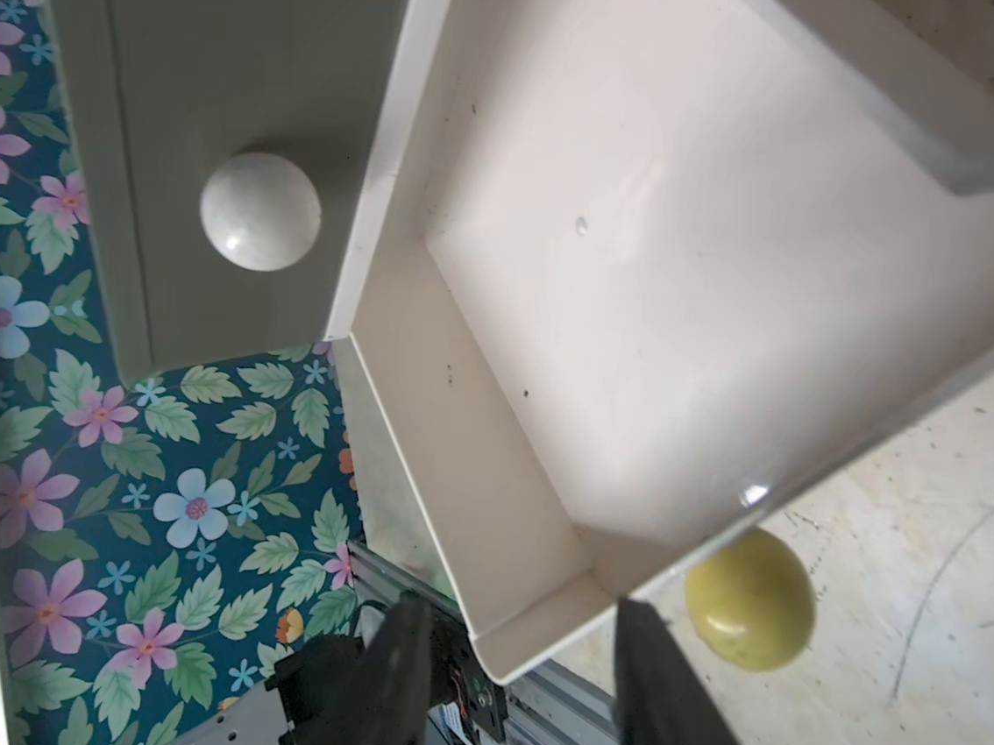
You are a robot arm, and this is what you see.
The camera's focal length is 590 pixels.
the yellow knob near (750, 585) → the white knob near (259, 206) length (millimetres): 138
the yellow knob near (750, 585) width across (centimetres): 2.6
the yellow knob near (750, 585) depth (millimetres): 124
